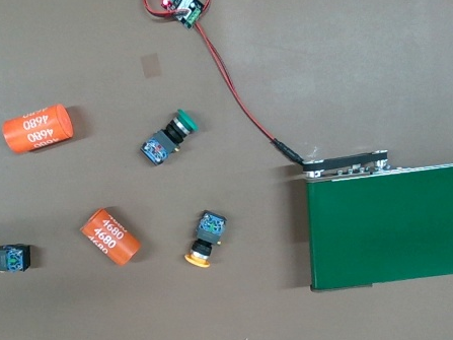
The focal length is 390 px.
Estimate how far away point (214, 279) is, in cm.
60.8
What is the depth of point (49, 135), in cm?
52.2
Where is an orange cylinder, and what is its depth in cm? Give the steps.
Position in the image: (41, 128)
Endpoints: (5, 140), (69, 119)
Size in the image = √((69 - 5)² + (140 - 119)²) = 67 px
True size ≈ 8.9 cm
Depth = focal length · true size / size in the image = 390 · 8.9 / 67 = 51.8 cm
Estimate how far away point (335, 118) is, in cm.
55.6
